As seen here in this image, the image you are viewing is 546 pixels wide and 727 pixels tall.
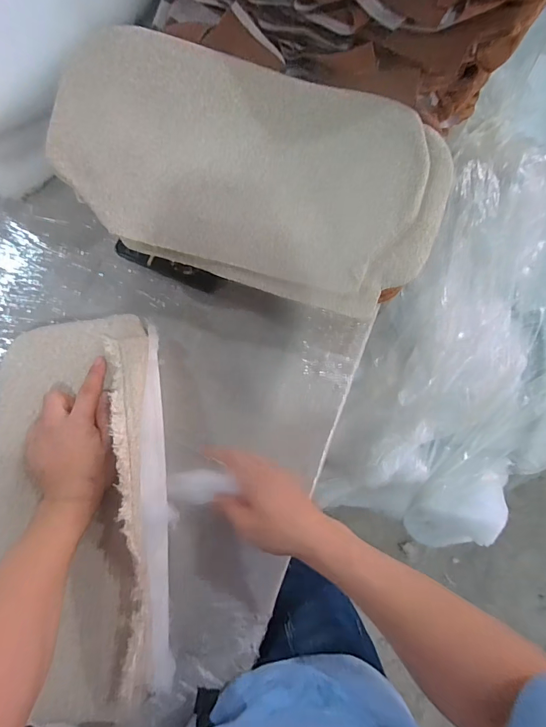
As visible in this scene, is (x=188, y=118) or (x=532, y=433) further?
(x=532, y=433)

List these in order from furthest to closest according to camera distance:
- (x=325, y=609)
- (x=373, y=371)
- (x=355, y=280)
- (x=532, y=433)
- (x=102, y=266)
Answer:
(x=532, y=433) > (x=373, y=371) > (x=102, y=266) > (x=325, y=609) > (x=355, y=280)

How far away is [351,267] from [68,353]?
0.373 metres

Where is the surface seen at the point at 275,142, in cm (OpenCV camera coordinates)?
(0.3, -28.7, 50.9)

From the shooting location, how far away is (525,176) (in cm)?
60.9

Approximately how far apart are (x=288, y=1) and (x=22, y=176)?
1.415ft

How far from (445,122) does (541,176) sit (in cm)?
17.9

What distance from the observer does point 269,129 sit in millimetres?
511

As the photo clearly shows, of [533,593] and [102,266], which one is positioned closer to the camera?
[102,266]

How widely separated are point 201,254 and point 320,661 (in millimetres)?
511

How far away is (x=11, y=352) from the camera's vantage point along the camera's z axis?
51.1 centimetres

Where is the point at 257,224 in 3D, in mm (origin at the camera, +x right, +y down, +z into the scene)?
(-19, -172, 487)

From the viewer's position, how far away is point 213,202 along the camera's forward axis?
0.491 meters

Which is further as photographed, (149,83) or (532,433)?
(532,433)

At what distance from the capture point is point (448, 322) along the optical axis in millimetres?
626

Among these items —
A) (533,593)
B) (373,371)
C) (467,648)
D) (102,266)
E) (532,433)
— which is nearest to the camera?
(467,648)

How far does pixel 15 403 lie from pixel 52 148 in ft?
1.054

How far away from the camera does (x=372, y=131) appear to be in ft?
1.615

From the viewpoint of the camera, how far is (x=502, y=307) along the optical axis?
2.136 ft

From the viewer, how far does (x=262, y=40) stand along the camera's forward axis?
0.518 m

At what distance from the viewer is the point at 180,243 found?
0.495 metres

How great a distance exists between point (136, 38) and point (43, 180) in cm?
24.6

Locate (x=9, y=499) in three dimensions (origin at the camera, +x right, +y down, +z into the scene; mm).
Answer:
(-316, 163, 470)
